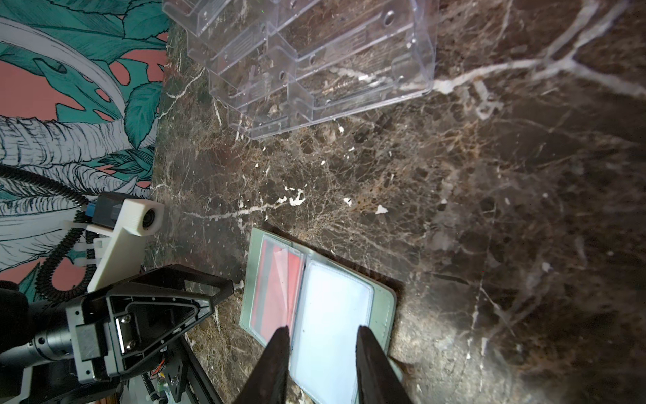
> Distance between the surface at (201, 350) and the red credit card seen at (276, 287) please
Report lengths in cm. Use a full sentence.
The distance separating the surface at (201, 350) and the red credit card seen at (276, 287) is roughly 21.6 centimetres.
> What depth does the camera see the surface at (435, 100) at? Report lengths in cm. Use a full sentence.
The surface at (435, 100) is at a depth of 13.5 centimetres.
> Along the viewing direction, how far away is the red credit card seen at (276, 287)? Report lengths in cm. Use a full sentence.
In this image, the depth of the red credit card seen at (276, 287) is roughly 20.6 centimetres.
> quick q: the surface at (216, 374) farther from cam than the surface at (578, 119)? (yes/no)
Yes
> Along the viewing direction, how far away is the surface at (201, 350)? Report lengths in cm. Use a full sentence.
The distance between the lens and the surface at (201, 350) is 32.6 centimetres.
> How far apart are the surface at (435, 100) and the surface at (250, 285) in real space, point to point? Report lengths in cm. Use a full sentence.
The 3D distance between the surface at (435, 100) and the surface at (250, 285) comes to 21.9 centimetres.
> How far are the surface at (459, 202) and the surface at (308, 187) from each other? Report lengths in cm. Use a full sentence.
The vector from the surface at (459, 202) to the surface at (308, 187) has a length of 11.7 centimetres.
